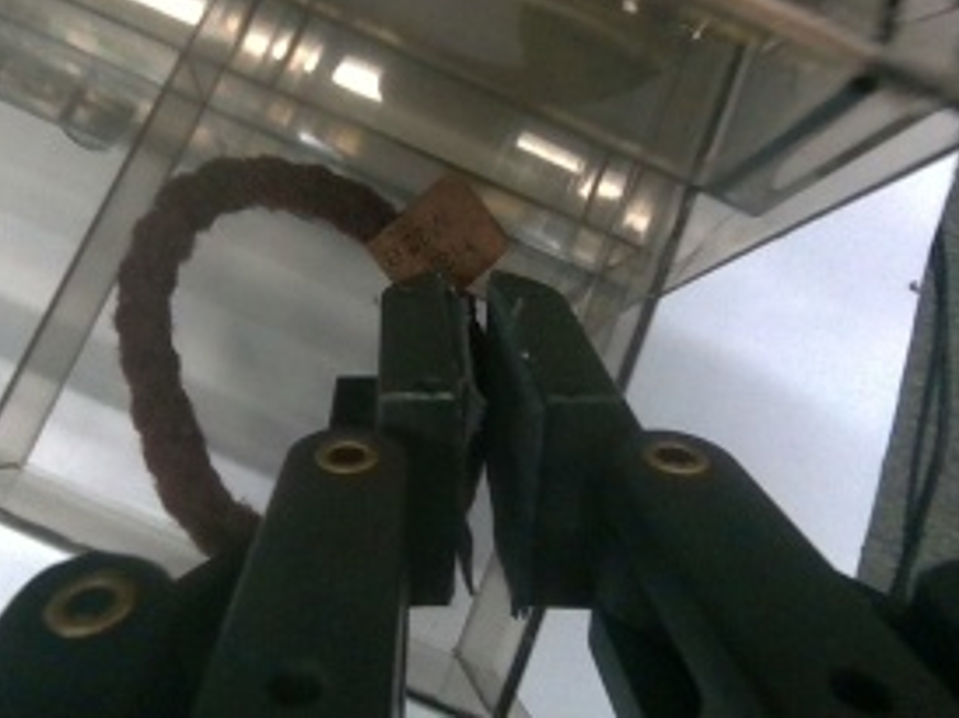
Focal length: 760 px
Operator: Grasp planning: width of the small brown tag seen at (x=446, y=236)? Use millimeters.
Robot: 14 millimeters.
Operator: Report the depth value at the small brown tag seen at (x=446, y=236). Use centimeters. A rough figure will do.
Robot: 10 centimeters.
